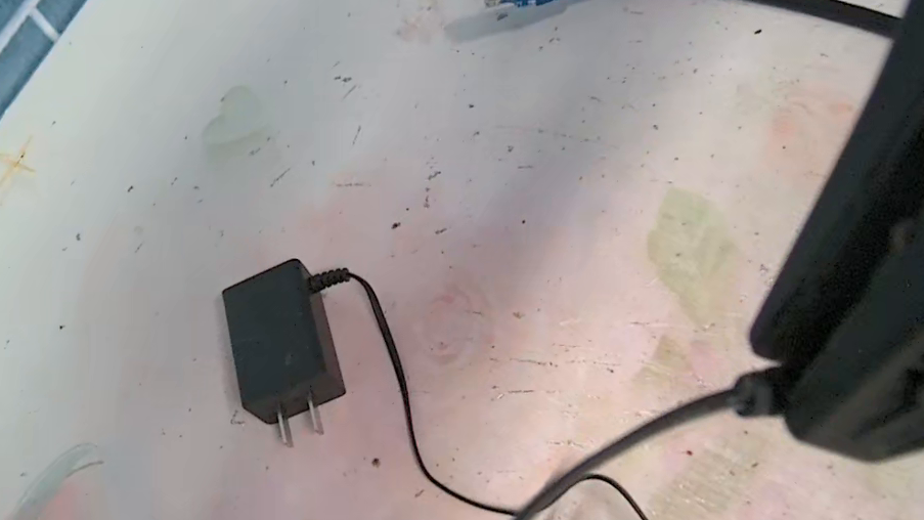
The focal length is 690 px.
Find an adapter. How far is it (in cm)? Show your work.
Location: (286, 371)
Endpoints: (234, 365), (331, 340)
Span in pixels = √((331 - 234)² + (365 - 340)²) = 100 px
Physical span ≈ 3.8 cm
Distance from the camera = focal length · physical span / span in pixels = 690 · 3.8 / 100 = 26.2 cm
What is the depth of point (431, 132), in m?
0.306
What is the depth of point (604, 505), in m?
0.230
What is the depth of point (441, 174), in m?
0.296
